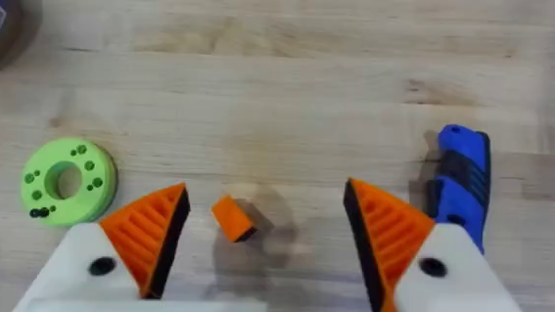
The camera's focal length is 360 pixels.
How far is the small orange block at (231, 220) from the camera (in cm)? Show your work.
True span ≈ 2.1 cm
Opposite edges: (222, 228), (242, 211)
Span in the image = √((242 − 222)² + (228 − 211)²) = 26 px
Depth = focal length × true span ÷ span in the image = 360 × 2.1 ÷ 26 = 29.1 cm
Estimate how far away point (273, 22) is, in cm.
39.4
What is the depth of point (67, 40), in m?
0.40
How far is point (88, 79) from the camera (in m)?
0.39
